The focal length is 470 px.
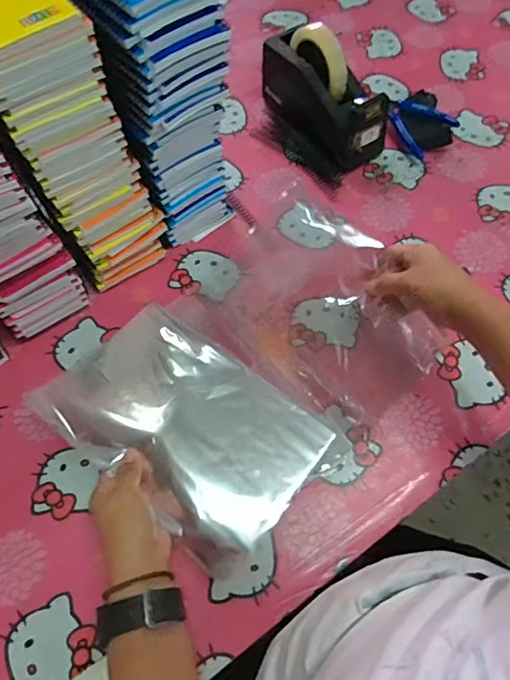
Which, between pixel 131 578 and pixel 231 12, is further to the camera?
pixel 231 12

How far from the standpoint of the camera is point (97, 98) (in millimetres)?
399

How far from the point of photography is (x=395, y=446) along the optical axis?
0.492 meters

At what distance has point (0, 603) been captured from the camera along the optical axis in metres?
0.428

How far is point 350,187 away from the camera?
65.0 cm

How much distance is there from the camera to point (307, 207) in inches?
24.78

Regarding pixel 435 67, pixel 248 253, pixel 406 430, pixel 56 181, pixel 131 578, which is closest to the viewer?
pixel 131 578

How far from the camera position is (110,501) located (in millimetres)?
392

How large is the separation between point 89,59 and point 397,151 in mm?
458

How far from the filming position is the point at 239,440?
1.537 ft

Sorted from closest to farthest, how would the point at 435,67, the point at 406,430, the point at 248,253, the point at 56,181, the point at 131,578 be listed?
the point at 131,578
the point at 56,181
the point at 406,430
the point at 248,253
the point at 435,67

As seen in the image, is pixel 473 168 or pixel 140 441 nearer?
pixel 140 441

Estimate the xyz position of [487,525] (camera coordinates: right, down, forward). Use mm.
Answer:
(622, 495, 1246)

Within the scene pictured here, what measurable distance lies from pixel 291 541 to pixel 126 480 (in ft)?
0.560

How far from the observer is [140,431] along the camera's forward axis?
464mm

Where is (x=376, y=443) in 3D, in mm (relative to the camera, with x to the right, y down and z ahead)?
(128, 109, 491)

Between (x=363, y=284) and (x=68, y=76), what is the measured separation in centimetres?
32.1

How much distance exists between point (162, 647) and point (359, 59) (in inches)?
34.12

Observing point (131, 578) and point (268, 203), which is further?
point (268, 203)

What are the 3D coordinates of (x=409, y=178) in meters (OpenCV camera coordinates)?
(0.218, -0.228, 0.658)

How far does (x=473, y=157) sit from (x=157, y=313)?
507 mm

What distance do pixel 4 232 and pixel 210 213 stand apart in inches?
10.19

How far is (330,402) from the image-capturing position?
50.1cm
